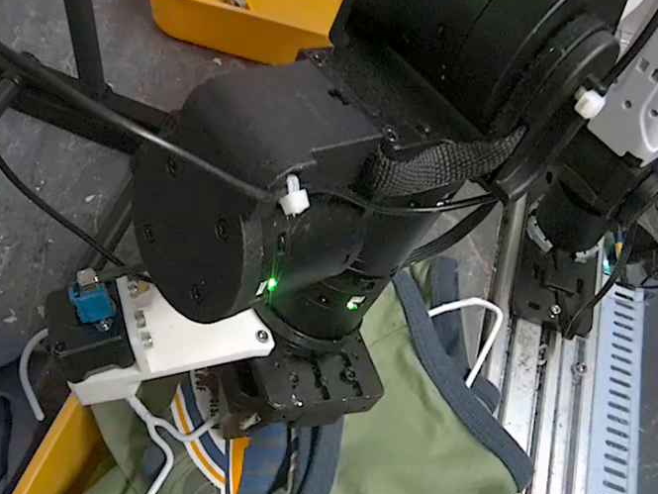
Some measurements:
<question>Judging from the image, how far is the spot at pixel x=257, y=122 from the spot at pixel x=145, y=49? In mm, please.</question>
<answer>569 millimetres</answer>
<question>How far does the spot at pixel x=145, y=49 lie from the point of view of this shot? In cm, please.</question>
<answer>70.8 centimetres</answer>
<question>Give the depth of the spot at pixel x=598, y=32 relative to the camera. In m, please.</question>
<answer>0.220 metres</answer>
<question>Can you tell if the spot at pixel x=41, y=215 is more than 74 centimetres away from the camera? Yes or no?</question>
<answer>no</answer>
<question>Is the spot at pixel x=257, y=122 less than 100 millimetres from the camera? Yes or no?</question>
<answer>no</answer>
